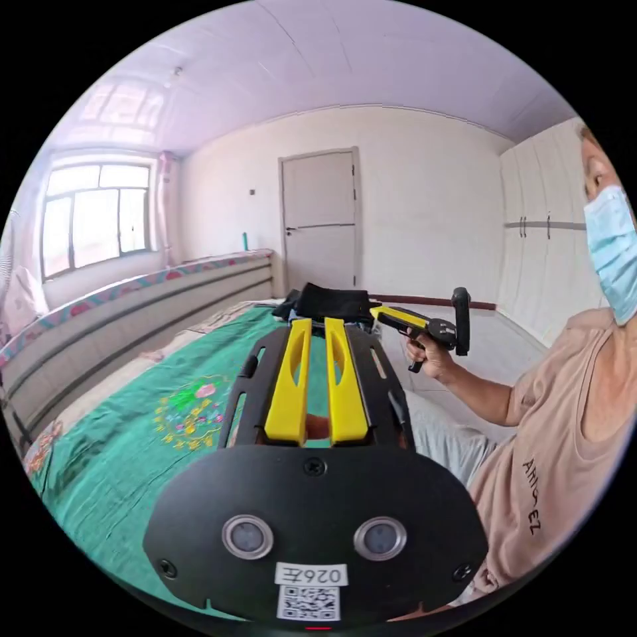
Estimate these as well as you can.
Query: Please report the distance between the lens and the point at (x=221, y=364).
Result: 28.1 in.
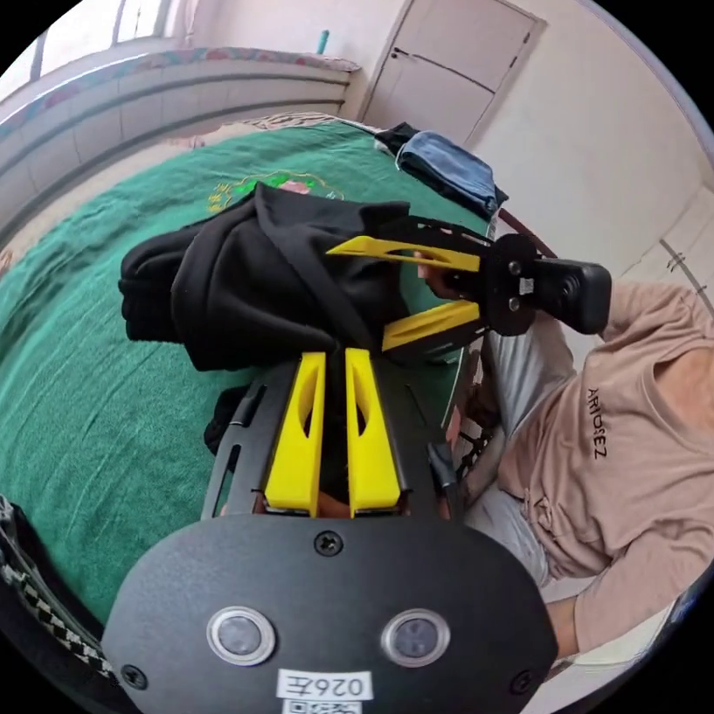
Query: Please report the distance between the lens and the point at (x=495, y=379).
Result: 23.6 in.
